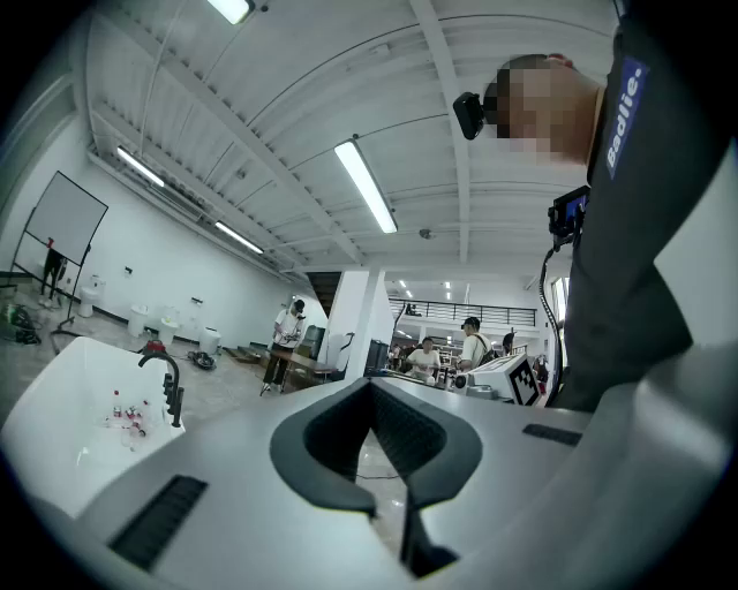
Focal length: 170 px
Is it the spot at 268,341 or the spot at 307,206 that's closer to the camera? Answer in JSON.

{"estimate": "spot at 307,206"}

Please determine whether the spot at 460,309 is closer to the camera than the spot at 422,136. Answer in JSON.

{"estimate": false}

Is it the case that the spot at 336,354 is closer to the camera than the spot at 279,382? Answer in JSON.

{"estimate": false}

